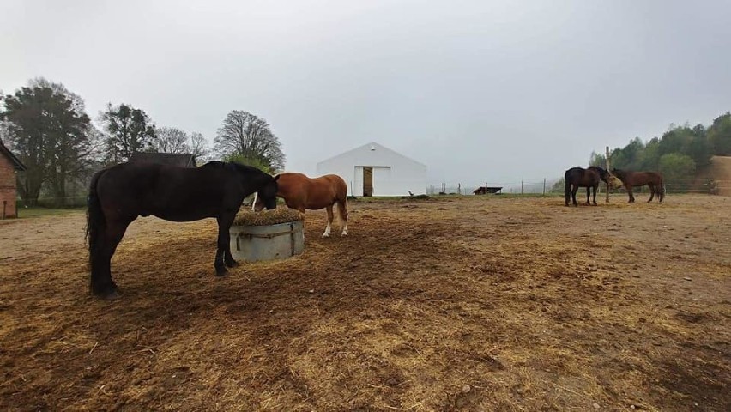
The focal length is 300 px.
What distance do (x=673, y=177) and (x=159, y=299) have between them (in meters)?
44.8

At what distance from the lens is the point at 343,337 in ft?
7.99

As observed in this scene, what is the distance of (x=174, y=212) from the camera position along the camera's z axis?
3.79 metres

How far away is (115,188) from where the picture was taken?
3352 millimetres

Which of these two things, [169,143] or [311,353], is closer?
[311,353]

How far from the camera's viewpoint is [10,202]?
1708 cm

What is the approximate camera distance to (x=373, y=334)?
2.49 m

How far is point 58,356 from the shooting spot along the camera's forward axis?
2.23 meters

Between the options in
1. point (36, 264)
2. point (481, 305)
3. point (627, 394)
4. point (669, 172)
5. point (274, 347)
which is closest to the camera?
point (627, 394)

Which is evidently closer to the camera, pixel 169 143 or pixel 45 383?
pixel 45 383

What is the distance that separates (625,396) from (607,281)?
2.44 m

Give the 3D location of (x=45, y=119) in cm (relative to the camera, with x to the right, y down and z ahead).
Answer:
(-2535, -684, 2388)

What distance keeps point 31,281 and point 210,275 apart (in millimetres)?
2359

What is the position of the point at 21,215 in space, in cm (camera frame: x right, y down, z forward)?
(-2064, 54, 1803)

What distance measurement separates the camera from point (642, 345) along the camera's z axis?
229cm

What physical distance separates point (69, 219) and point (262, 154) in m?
21.8

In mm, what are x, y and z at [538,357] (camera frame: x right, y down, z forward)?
(1231, 1078, 2143)

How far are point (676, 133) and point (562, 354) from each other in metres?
57.6

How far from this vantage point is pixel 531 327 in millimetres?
2590

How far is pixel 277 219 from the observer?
5043 mm

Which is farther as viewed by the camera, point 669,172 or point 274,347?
point 669,172

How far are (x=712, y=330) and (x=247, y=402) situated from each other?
12.0 feet

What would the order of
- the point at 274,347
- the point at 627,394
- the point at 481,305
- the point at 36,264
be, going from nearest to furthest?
the point at 627,394, the point at 274,347, the point at 481,305, the point at 36,264
